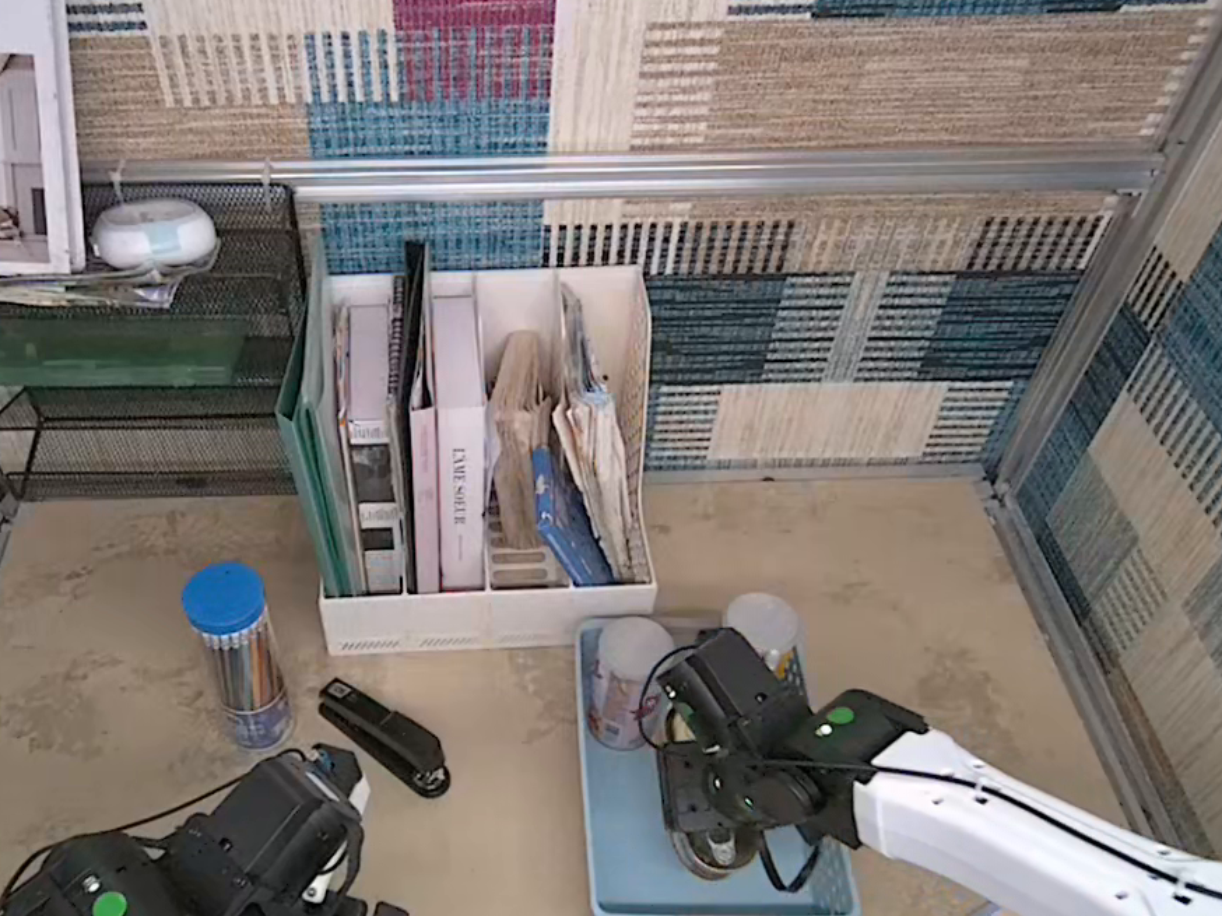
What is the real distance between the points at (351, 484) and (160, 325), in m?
0.301
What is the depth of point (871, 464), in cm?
127.1
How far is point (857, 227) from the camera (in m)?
1.034
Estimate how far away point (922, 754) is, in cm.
58.1
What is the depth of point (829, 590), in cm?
113.7
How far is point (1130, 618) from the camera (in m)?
1.062
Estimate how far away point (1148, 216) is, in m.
0.984
